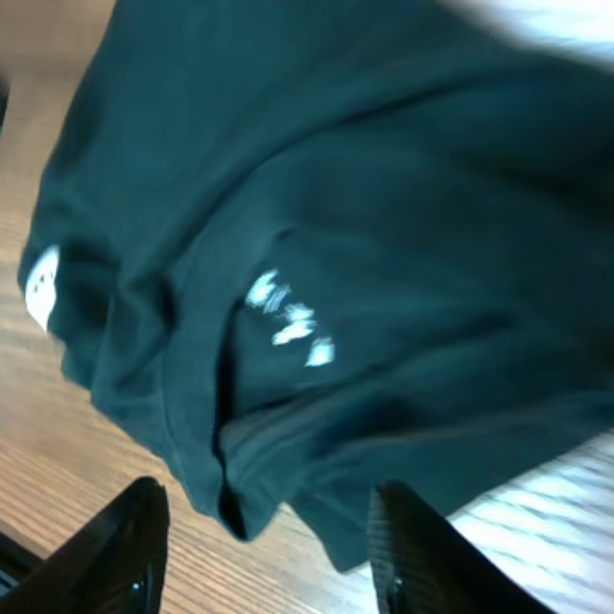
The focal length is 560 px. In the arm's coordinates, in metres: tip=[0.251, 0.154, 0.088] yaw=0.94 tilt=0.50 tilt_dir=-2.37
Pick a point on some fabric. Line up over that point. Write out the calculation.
Fabric: at (367, 203)
Spot straight below the gripper: (385, 360)
Gap right in the image ≈ -0.009 m
Gap up in the image ≈ 0.042 m
Image right, in the arm's axes = (cos(yaw), sin(yaw)) = (cos(0.94), sin(0.94)) = (0.590, 0.808)
Image up, in the arm's axes = (-sin(yaw), cos(yaw)) = (-0.808, 0.590)
Move = gap right × image right + gap up × image up = -0.009 × (0.590, 0.808) + 0.042 × (-0.808, 0.590) = (-0.039, 0.018) m
New position = tip + move = (0.251, 0.154) + (-0.039, 0.018) = (0.212, 0.172) m
Distance to move = √((-0.039)² + 0.018²) = 0.043 m
Lined up to begin with (within 0.02 m)? 0.043 ≥ 0.02, so no
